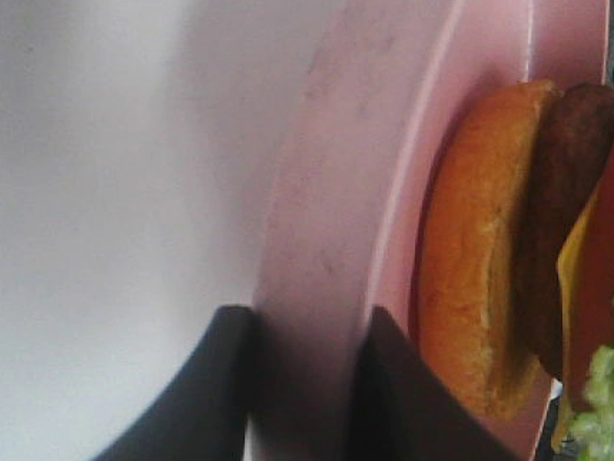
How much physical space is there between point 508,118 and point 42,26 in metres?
0.11

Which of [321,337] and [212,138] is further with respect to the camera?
[212,138]

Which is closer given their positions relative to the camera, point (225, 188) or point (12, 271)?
point (12, 271)

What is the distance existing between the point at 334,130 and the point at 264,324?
0.03 meters

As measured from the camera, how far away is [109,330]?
7.91 inches

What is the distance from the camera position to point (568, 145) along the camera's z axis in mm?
160

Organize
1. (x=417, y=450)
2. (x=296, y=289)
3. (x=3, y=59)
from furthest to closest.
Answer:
(x=3, y=59) > (x=296, y=289) > (x=417, y=450)

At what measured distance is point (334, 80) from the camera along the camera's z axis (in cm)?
10.2

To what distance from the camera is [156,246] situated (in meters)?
0.20

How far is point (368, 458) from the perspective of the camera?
0.10m

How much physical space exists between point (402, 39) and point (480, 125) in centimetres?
8.7

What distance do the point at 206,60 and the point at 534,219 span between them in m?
0.10

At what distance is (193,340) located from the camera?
0.22m

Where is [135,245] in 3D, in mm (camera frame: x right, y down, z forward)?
(-48, 4, 199)

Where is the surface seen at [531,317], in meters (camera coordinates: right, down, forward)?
(0.051, 0.020, 0.167)

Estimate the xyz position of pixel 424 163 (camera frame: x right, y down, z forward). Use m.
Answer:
(0.028, -0.016, 0.172)

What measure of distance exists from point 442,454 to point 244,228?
0.15 metres

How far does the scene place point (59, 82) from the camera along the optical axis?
0.564ft

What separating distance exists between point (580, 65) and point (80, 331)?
16.2cm

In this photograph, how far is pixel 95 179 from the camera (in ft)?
0.61

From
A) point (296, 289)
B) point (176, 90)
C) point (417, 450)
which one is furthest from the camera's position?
point (176, 90)

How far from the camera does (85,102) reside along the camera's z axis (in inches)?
6.99

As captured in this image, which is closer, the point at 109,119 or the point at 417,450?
the point at 417,450
